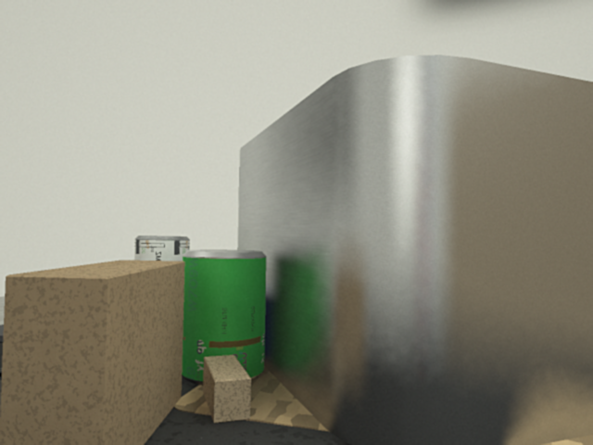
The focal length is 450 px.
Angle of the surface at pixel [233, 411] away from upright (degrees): 0 degrees
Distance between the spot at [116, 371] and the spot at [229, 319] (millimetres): 146 mm
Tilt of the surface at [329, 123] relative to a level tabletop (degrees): 90 degrees
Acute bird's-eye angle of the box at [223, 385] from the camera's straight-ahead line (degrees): 19 degrees
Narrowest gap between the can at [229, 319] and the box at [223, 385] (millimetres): 5 mm
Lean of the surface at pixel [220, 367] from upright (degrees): 90 degrees
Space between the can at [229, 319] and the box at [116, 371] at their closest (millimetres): 27 mm
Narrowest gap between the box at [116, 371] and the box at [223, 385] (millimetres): 17 mm
